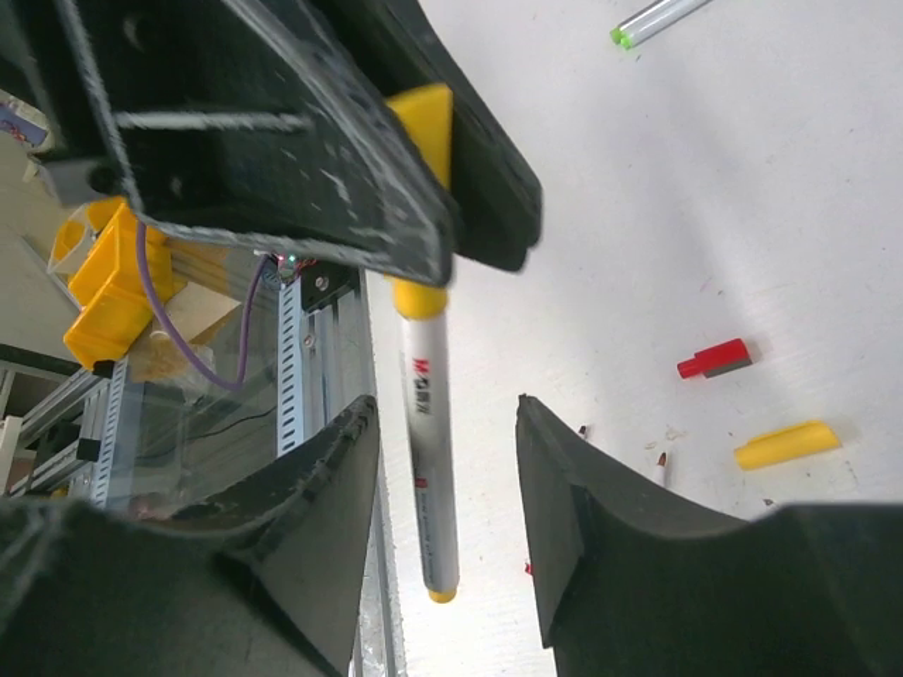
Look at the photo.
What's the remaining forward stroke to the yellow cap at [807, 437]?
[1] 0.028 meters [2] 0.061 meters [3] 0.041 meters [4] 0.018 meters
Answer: 3
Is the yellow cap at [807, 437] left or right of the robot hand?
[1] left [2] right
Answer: 2
